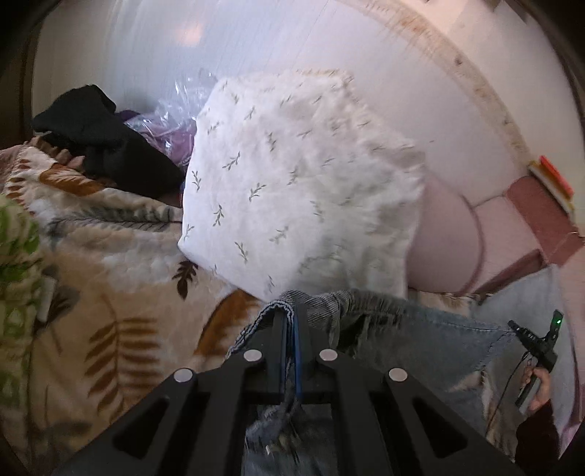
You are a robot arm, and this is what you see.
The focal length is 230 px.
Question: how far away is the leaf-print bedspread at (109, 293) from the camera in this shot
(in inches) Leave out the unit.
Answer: 8.8

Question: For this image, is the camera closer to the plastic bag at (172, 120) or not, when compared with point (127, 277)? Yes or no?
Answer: No

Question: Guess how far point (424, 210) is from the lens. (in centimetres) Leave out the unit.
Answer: 42.0

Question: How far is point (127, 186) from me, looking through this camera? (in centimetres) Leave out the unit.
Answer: 25.9

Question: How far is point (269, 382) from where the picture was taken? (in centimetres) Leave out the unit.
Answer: 7.0

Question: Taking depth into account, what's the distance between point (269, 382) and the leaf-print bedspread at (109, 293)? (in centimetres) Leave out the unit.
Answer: 27.6

